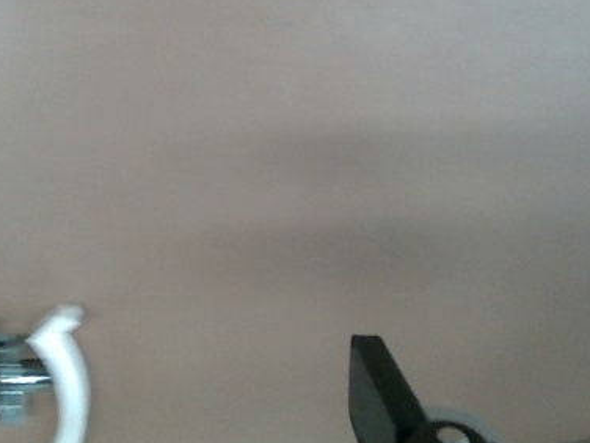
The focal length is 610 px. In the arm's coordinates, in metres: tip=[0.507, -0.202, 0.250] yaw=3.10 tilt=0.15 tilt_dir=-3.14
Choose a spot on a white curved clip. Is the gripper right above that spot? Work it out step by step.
White curved clip: pixel (52, 340)
Going straight down, the gripper lands at: (139, 199)
Offset right in the image: about -0.061 m
Offset up in the image: about -0.092 m
Image right, in the arm's axes = (cos(yaw), sin(yaw)) = (cos(3.10), sin(3.10)) = (-0.999, 0.042)
Image up, in the arm's axes = (-sin(yaw), cos(yaw)) = (-0.042, -0.999)
Move = offset right * image right + offset up * image up = -0.061 * (-0.999, 0.042) + (-0.092) * (-0.042, -0.999) = (0.065, 0.089) m
Goal = tip + move = (0.507, -0.202) + (0.065, 0.089) = (0.572, -0.113) m
Length of the move = sqrt(0.065^2 + 0.089^2) = 0.110 m
Lined up (within 0.02 m)? 0.110 >= 0.02, so no
